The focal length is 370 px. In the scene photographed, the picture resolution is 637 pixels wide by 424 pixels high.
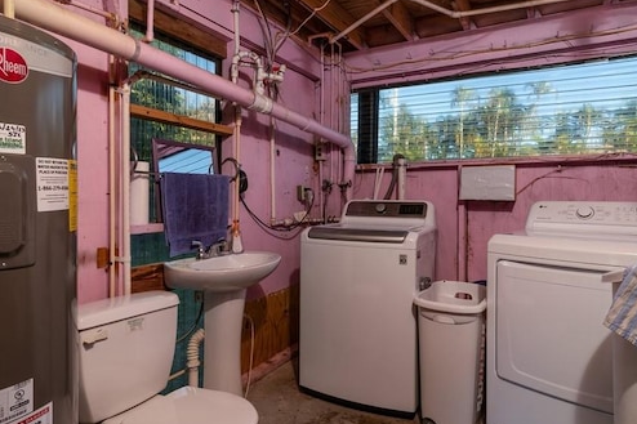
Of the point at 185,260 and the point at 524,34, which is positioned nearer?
the point at 185,260

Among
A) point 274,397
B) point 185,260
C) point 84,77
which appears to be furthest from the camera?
point 274,397

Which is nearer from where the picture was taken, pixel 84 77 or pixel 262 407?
pixel 84 77

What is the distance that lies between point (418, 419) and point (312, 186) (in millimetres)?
1746

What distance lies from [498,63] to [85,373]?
280 centimetres

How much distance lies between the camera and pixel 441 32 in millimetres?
2644

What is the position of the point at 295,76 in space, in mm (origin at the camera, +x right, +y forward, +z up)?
(-157, 2738, 1011)

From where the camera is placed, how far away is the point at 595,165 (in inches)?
82.8

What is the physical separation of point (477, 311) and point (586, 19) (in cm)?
196

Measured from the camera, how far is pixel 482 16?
97.0 inches

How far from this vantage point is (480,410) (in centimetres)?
190

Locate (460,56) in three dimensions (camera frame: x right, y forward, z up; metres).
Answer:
(1.03, 2.53, 1.12)

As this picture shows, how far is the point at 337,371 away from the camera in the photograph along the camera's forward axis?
2.16 meters

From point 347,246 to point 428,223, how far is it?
576mm

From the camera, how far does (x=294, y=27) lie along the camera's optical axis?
8.61 ft

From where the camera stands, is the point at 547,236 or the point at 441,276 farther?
the point at 441,276

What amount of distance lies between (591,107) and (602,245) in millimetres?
1180

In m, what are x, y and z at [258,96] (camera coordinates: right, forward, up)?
(-0.32, 2.07, 0.65)

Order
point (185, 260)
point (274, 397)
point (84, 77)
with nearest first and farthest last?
point (84, 77), point (185, 260), point (274, 397)

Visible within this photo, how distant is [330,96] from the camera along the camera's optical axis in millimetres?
2984

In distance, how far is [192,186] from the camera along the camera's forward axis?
74.5 inches

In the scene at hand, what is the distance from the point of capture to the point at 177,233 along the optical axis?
1.84 meters

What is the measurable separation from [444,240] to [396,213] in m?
0.50
